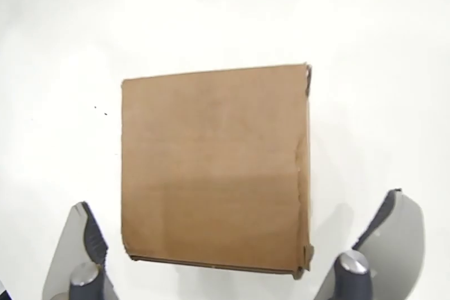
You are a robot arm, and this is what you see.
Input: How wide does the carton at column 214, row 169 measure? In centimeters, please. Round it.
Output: 8
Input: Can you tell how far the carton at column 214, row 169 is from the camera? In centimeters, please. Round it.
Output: 11
